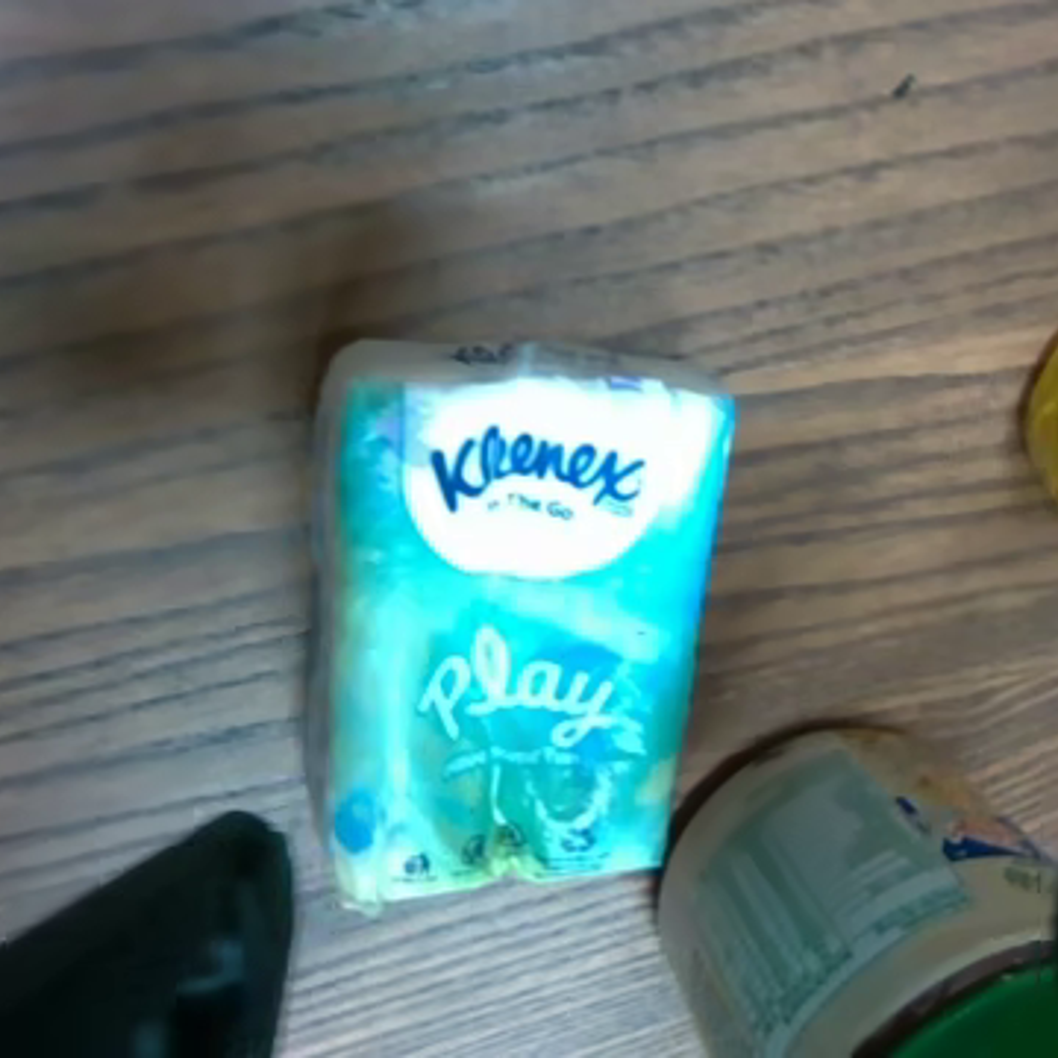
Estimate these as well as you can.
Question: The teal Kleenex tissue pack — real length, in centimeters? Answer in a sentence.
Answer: In real life, the teal Kleenex tissue pack is about 7.2cm long.

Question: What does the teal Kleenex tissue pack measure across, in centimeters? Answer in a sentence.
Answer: The physical width of the teal Kleenex tissue pack comes out to 5.0cm.

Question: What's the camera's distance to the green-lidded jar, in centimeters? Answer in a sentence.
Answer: The green-lidded jar appears at a camera distance of 13.7cm.

